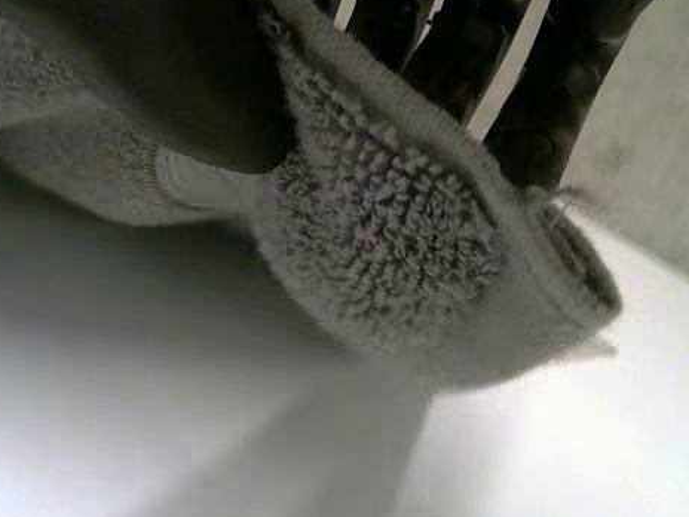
**How far does pixel (501, 434) lie from the point of view of this shot, in meters? Format: JSON**
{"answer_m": 0.340}

**What distance is pixel (664, 171) from the camera at, in meters? Format: JSON**
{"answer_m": 0.589}

**Let me know the depth of pixel (605, 468). Give it in meters. Format: JSON**
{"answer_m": 0.351}

**Depth estimate for pixel (621, 406), please. Give it in meters. Format: JSON**
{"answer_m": 0.395}

**Let me check the distance from pixel (664, 171) to pixel (556, 427). Give it in meters. Format: JSON**
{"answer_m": 0.354}

**So how far away from us is pixel (637, 82) in this picture, in meters? Format: JSON**
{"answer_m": 0.580}

**depth of pixel (556, 427)
Give it in meters. Format: JSON**
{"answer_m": 0.361}

